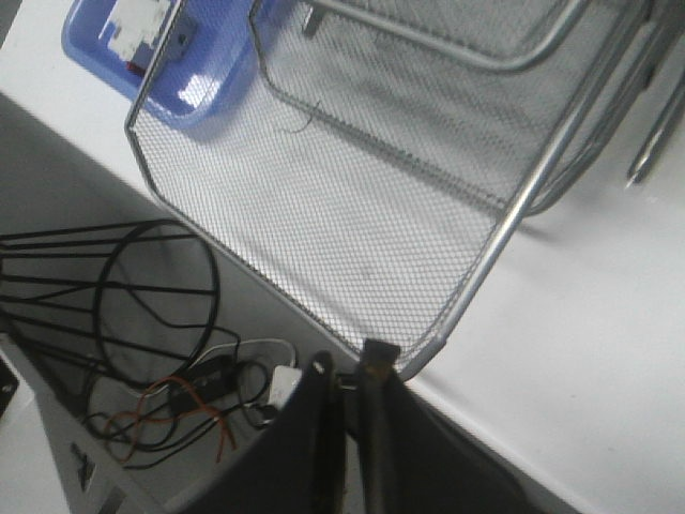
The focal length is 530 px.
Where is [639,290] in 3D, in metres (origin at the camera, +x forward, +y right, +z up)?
(0.304, 0.171, -0.026)

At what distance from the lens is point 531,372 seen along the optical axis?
0.322 m

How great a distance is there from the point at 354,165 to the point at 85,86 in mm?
360

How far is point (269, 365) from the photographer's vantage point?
53.09 inches

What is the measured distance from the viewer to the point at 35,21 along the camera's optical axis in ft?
2.147

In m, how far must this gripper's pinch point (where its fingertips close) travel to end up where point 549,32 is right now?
0.145

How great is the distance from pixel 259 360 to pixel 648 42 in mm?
1222

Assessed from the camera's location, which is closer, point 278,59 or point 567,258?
point 567,258

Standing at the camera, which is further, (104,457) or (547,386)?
(104,457)

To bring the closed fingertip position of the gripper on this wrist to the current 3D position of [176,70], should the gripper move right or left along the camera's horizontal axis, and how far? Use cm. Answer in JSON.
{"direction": "left", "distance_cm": 16.1}

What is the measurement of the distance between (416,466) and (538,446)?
0.281 m

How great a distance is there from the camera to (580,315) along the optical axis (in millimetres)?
315

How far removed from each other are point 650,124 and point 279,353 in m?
1.131

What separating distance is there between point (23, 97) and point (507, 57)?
63.3cm

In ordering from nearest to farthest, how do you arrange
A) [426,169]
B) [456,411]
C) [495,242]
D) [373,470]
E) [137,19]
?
[373,470] < [495,242] < [456,411] < [426,169] < [137,19]

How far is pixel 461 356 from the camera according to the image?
1.128ft

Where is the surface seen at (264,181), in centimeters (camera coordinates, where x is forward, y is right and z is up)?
(44.0, -6.2, 5.3)

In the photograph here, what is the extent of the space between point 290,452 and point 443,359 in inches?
11.36

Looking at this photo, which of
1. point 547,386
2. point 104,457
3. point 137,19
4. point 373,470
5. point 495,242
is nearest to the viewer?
point 373,470

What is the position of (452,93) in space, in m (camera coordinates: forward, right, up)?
(0.373, 0.080, 0.106)

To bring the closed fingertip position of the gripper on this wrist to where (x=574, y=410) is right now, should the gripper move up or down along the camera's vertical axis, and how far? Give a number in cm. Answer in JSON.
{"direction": "down", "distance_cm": 6.4}

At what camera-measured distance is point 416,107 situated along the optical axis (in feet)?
1.264

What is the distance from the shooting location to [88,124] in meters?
0.570

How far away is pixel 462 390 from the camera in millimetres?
340

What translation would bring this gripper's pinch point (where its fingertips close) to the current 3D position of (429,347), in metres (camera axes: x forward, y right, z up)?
(0.122, 0.038, -0.015)

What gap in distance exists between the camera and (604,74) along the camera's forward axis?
0.698ft

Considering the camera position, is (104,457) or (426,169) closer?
(426,169)
